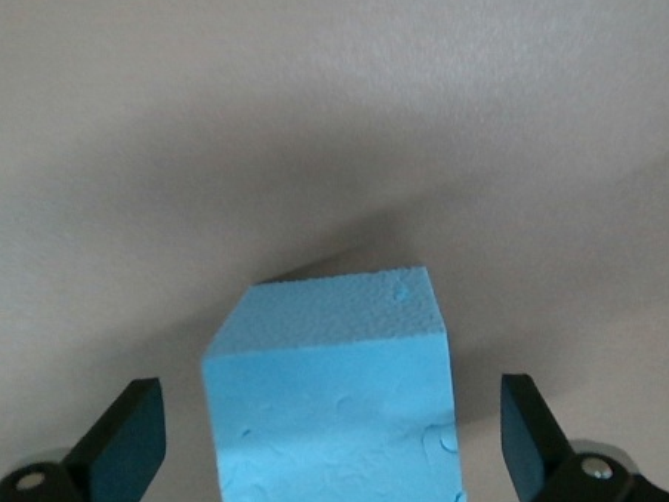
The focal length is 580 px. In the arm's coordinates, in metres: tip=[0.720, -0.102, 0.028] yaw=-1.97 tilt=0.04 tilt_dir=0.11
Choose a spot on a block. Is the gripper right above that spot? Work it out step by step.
Block: at (326, 372)
Spot straight below the gripper: (332, 387)
Error right in the image ~ 0.000 m
Error up in the image ~ 0.015 m
Image right, in the arm's axes = (cos(yaw), sin(yaw)) = (cos(-1.97), sin(-1.97)) = (-0.389, -0.921)
Image up, in the arm's axes = (-sin(yaw), cos(yaw)) = (0.921, -0.389)
Move = error right * image right + error up * image up = 0.000 * (-0.389, -0.921) + 0.015 * (0.921, -0.389) = (0.014, -0.006) m
Target = tip + move = (0.720, -0.102) + (0.014, -0.006) = (0.734, -0.108) m
Length of the move = sqrt(0.014**2 + (-0.006)**2) = 0.015 m
Lined up (within 0.02 m)? 0.015 < 0.02, so yes
